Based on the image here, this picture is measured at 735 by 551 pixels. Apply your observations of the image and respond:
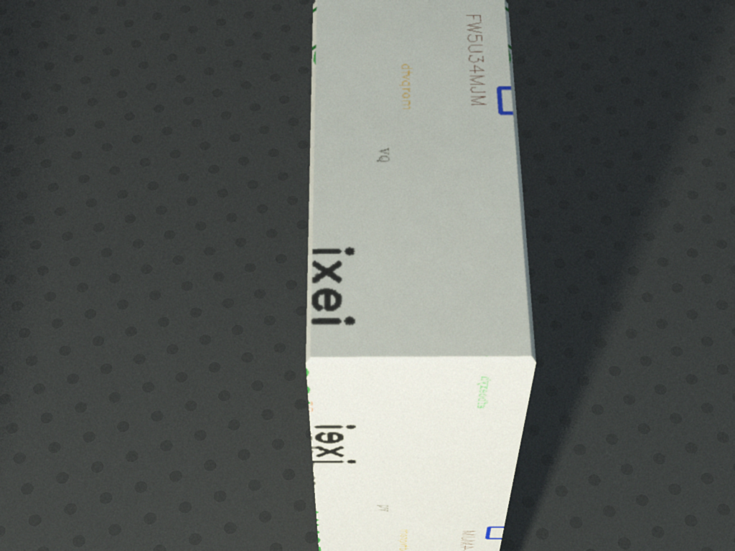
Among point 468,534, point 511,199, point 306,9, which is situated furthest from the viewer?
point 306,9

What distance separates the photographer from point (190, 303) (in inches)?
18.34

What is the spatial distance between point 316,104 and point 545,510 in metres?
0.180

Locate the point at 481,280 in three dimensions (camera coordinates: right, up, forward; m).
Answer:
(0.021, -0.001, 0.270)

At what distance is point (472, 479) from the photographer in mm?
303

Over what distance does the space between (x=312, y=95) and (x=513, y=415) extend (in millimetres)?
76

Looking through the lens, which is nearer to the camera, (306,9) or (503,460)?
(503,460)

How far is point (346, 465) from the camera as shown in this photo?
29.7 cm

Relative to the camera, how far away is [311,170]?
28.5 cm

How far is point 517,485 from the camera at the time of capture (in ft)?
1.416

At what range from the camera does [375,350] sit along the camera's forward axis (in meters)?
0.262

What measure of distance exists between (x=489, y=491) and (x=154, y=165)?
228mm

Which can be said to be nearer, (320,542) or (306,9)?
(320,542)

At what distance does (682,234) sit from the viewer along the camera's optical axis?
0.481 m

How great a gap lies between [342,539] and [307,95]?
0.221 m

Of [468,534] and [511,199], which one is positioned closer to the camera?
[511,199]

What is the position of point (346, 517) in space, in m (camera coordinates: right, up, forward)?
(-0.005, -0.052, 0.318)

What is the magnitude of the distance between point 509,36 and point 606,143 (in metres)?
0.204

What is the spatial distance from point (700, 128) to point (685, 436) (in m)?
0.120

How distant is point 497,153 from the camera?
0.940 ft

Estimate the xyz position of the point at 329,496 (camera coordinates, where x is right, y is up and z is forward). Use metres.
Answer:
(-0.008, -0.046, 0.309)

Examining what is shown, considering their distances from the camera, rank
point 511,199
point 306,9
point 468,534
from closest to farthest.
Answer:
point 511,199, point 468,534, point 306,9

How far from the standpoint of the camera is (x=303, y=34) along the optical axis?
20.79 inches
